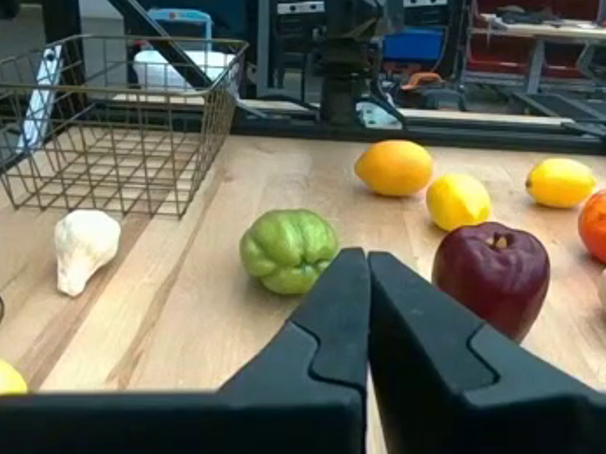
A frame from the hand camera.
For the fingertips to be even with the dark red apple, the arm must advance 20 cm.
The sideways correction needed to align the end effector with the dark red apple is 9 cm to the right.
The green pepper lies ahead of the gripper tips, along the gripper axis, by 25 cm.
